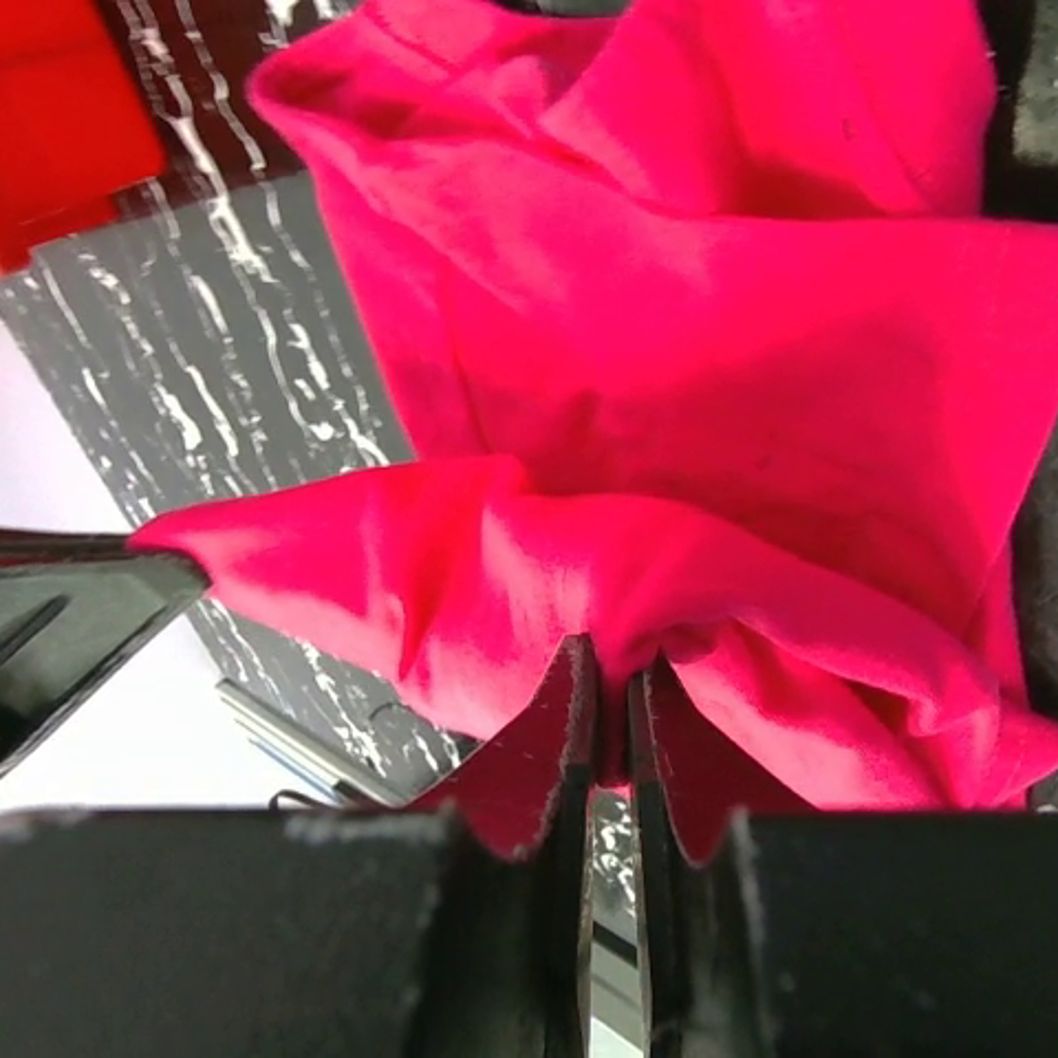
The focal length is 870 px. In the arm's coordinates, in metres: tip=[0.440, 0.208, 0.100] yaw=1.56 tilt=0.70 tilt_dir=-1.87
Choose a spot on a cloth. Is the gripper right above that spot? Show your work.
Cloth: pixel (726, 369)
Spot straight below the gripper: (828, 456)
Error right in the picture ≈ -0.028 m
Error up in the picture ≈ 0.013 m
Picture right, in the arm's axes = (cos(yaw), sin(yaw)) = (cos(1.56), sin(1.56)) = (0.011, 1.000)
Picture up, in the arm's axes = (-sin(yaw), cos(yaw)) = (-1.000, 0.011)
Move = error right × picture right + error up × picture up = -0.028 × (0.011, 1.000) + 0.013 × (-1.000, 0.011) = (-0.013, -0.028) m
New position = tip + move = (0.440, 0.208) + (-0.013, -0.028) = (0.427, 0.180) m
Distance to move = √((-0.013)² + (-0.028)²) = 0.031 m
Lined up (within 0.02 m)? 0.031 ≥ 0.02, so no
